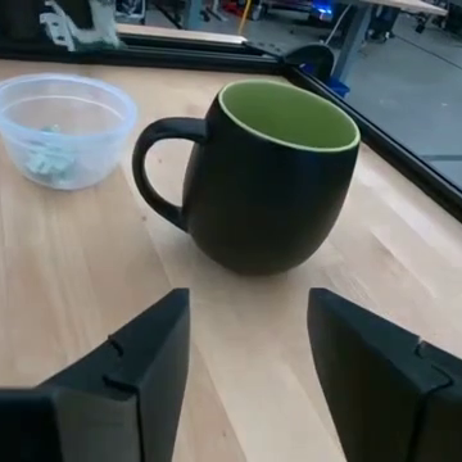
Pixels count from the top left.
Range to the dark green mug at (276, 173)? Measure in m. 0.214 m
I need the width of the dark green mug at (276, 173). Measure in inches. 4.1 in
